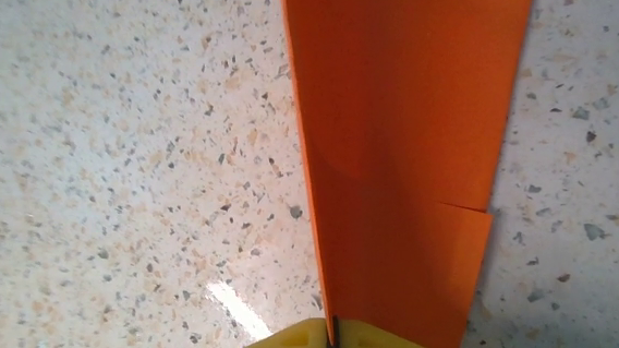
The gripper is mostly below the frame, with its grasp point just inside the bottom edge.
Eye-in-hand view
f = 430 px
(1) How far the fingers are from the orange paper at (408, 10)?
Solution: 3.4 inches
